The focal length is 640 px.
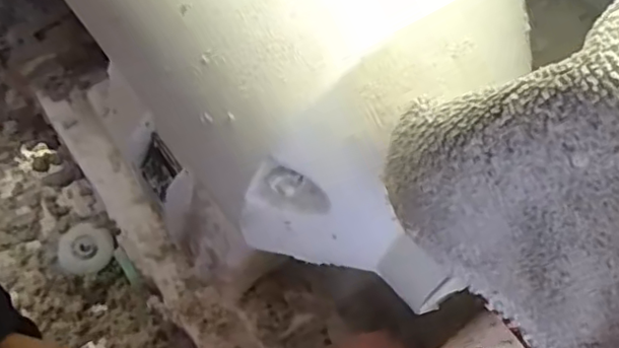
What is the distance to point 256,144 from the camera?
18.3 centimetres

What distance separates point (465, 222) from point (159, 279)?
239 mm

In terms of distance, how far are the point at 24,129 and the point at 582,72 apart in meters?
0.415

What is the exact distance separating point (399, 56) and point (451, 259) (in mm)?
58

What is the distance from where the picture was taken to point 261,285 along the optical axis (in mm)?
306

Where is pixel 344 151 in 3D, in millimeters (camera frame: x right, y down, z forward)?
(10, -6, 180)

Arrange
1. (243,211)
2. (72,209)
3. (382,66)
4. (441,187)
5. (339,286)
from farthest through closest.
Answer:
(72,209) > (339,286) > (243,211) > (382,66) > (441,187)

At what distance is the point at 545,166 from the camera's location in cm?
11.2

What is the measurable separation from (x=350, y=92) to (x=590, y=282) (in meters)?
0.077

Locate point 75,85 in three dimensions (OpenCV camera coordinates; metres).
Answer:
(-0.142, -0.054, 0.389)

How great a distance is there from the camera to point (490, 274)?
5.73 inches

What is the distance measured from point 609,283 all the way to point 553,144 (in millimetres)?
35

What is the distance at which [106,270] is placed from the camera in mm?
393

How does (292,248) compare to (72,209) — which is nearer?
(292,248)

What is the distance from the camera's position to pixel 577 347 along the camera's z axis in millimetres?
142

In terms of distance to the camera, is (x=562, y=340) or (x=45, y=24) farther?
(x=45, y=24)

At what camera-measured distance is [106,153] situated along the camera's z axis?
372 mm

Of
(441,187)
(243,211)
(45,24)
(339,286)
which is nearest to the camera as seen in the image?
(441,187)

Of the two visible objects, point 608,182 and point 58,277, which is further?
point 58,277

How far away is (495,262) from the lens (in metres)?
0.143

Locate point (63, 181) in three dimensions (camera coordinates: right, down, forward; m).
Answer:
(-0.164, 0.005, 0.428)

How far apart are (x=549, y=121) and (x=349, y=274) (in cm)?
21.1

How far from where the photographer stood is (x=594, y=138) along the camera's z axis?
3.99 inches
